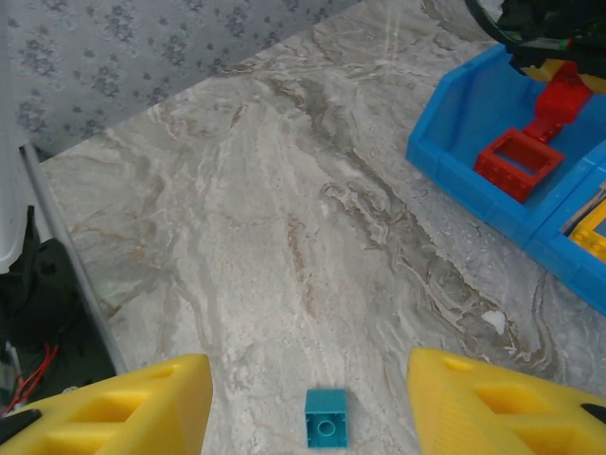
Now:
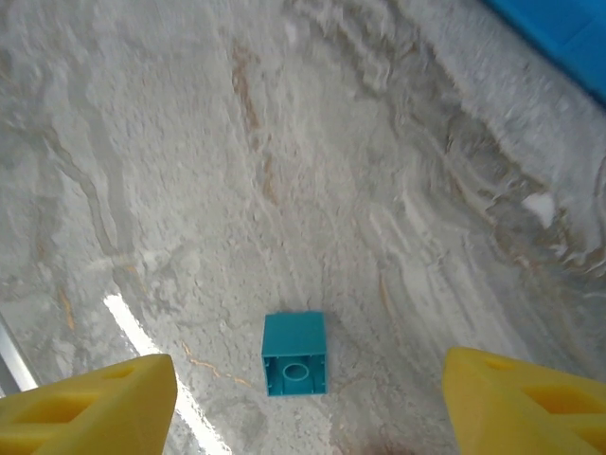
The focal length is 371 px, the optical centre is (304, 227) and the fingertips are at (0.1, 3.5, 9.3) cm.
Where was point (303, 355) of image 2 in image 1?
[331, 413]
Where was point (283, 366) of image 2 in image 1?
[318, 423]
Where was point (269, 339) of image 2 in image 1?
[309, 403]
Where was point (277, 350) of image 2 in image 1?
[314, 409]
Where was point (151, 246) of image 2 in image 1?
[232, 344]
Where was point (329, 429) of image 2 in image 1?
out of view
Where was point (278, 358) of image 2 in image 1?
[315, 415]
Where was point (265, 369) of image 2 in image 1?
[306, 423]
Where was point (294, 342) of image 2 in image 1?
[325, 405]
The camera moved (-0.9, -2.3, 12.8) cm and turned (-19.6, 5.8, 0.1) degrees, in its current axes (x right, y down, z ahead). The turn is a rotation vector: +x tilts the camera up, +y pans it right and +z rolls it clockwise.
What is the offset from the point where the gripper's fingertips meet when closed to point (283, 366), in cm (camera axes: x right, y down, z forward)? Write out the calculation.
In image 1: (318, 423)
Lens distortion: small
With the camera's turn undone = (318, 423) rotated by (19.6, -5.8, -0.1) degrees = (281, 281)
Parallax in y = 281 - 366 = -85 px
Pixels from centre = 281 - 227 = 54 px
Depth = (focal length * move down - pixels from centre * move ahead) / parallax = (371 * (-2.3) - 54 * 12.8) / (-85) = (-853.3 - 691.2) / (-85) = -1544.5 / (-85) = 18.2 cm
Right of the camera = (x - centre x) * depth / focal length = (283 - 304) * 18.2 / 371 = -1.0 cm
Down from the camera = (y - centre y) * depth / focal length = (366 - 227) * 18.2 / 371 = 6.8 cm
Offset = (right, down, depth) - fingertips = (-1.0, 6.8, 18.2) - (0.1, 3.5, 9.3) = (-1.1, 3.3, 8.9) cm
Is that point where the fingertips would close? no
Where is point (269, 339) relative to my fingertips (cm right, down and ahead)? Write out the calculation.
In image 1: (309, 403)
Lens distortion: small
With the camera's turn undone = (309, 403) rotated by (19.6, -5.8, -0.1) degrees = (272, 265)
Parallax in y = 265 - 339 = -74 px
Pixels from centre = 265 - 227 = 38 px
Depth = (focal length * move down - pixels from centre * move ahead) / parallax = (371 * (-2.3) - 38 * 12.8) / (-74) = (-853.3 - 486.4) / (-74) = -1339.7 / (-74) = 18.1 cm
Right of the camera = (x - centre x) * depth / focal length = (269 - 304) * 18.1 / 371 = -1.7 cm
Down from the camera = (y - centre y) * depth / focal length = (339 - 227) * 18.1 / 371 = 5.5 cm
Offset = (right, down, depth) - fingertips = (-1.7, 5.5, 18.1) - (0.1, 3.5, 9.3) = (-1.8, 2.0, 8.8) cm
Is that point where the fingertips would close? no
